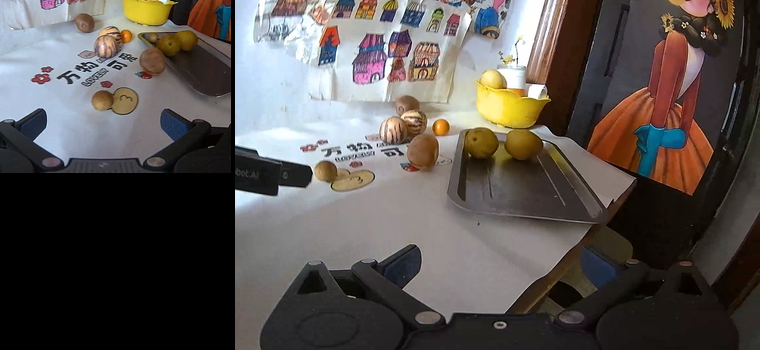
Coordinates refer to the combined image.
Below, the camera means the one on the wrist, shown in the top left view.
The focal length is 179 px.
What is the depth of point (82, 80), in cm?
28.6
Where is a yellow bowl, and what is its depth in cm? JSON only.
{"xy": [146, 11], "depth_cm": 55.8}
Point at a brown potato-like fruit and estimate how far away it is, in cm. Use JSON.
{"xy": [151, 60], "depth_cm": 29.6}
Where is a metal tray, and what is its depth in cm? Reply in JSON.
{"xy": [210, 73], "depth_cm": 33.6}
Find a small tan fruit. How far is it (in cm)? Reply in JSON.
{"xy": [102, 100], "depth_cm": 21.7}
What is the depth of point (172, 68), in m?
0.335
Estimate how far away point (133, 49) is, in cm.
41.8
